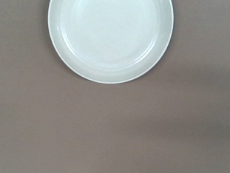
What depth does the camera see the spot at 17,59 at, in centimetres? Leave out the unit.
49.5
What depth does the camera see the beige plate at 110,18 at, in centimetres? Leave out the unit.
47.8
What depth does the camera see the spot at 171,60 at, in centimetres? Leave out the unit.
50.6
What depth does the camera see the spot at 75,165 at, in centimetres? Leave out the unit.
56.2
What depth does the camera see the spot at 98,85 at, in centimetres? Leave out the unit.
51.4
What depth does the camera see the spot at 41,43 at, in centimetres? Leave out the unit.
48.9
